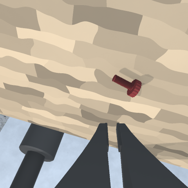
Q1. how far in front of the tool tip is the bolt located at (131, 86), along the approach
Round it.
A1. ~9 centimetres

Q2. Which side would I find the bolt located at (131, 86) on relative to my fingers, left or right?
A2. right

